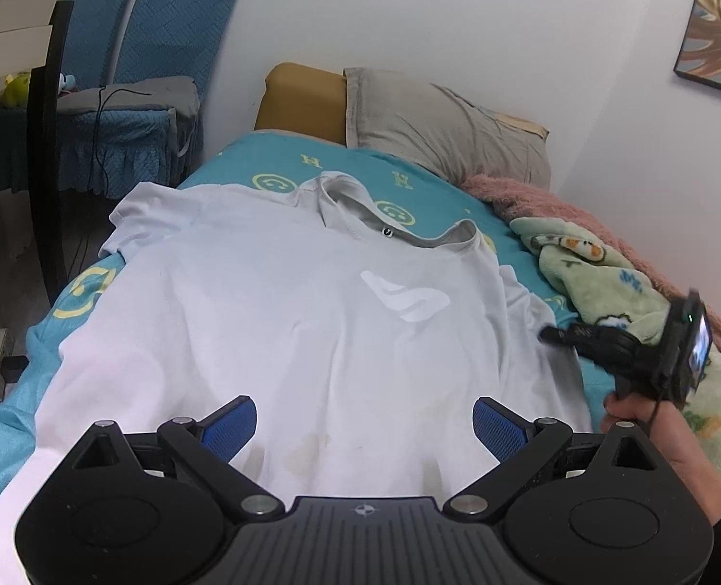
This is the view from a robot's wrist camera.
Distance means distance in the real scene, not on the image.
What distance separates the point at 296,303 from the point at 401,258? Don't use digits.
Eighteen centimetres
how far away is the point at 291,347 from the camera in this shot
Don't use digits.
Twenty-six centimetres
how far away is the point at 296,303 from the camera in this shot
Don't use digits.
Twenty-nine centimetres
